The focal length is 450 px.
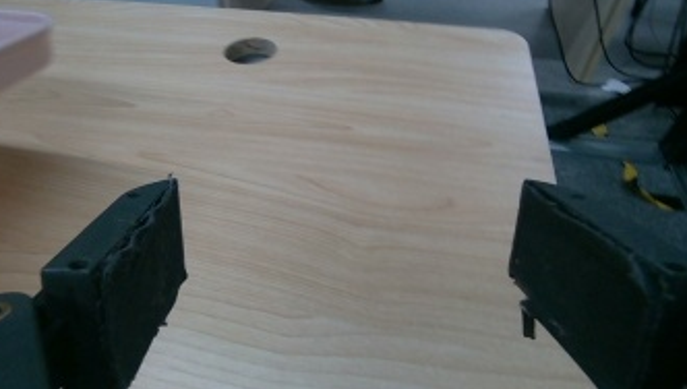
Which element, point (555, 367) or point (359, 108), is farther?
point (359, 108)

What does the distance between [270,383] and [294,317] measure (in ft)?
0.116

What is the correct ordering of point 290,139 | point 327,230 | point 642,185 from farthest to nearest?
point 642,185
point 290,139
point 327,230

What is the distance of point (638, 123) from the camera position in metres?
1.248

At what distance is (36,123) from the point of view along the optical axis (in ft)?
1.121

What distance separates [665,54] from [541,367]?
1526 mm

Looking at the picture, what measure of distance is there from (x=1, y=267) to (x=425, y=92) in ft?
1.065

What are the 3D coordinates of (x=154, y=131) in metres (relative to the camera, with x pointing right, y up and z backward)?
(-0.147, 0.049, -0.336)

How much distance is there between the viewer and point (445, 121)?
35.3 cm

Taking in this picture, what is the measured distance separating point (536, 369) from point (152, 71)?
37.4cm

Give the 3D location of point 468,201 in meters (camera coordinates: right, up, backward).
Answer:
(0.079, -0.004, -0.296)

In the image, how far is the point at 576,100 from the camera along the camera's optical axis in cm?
131.7

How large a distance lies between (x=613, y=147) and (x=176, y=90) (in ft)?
3.771

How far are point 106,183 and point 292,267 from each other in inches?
5.89

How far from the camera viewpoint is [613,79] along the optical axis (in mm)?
1334

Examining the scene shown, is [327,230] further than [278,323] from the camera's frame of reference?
Yes

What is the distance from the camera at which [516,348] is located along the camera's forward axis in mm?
230

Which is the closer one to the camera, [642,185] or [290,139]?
[290,139]

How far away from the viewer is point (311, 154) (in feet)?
1.058

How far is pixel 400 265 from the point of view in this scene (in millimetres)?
260

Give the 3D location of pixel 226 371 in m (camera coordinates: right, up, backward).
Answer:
(-0.056, -0.085, -0.215)

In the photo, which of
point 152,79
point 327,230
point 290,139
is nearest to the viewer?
point 327,230

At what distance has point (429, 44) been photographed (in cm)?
43.6
